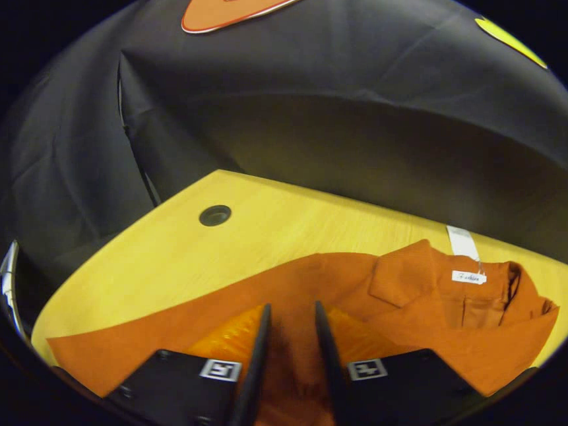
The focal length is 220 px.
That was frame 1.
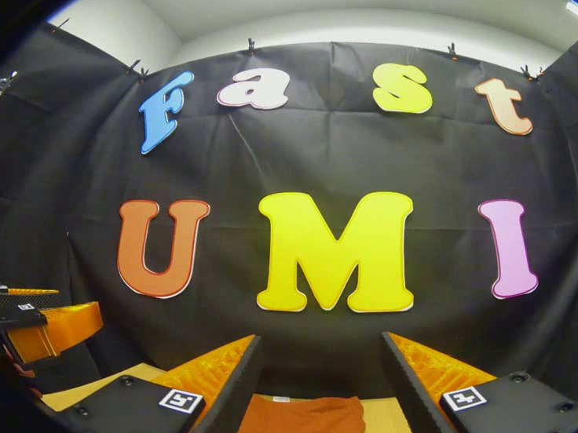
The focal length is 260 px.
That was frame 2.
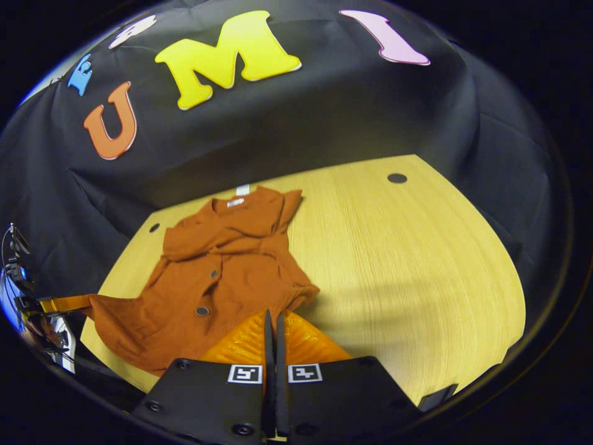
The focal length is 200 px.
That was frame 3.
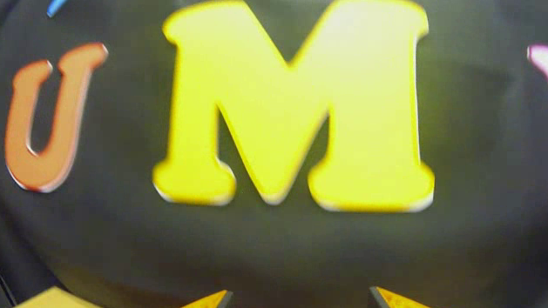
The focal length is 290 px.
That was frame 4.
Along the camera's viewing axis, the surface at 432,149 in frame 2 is 565 mm out.
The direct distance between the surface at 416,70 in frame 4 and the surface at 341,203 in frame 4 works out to 209 mm.
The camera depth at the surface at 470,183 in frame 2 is 521 mm.
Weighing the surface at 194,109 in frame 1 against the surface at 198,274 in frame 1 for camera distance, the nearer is the surface at 198,274 in frame 1.
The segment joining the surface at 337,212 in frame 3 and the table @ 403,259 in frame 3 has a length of 196 mm.
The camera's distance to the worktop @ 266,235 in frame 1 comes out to 287 mm.
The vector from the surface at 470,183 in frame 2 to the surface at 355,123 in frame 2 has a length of 356 mm.
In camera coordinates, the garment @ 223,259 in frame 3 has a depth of 394 mm.
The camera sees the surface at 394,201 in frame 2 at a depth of 534 mm.
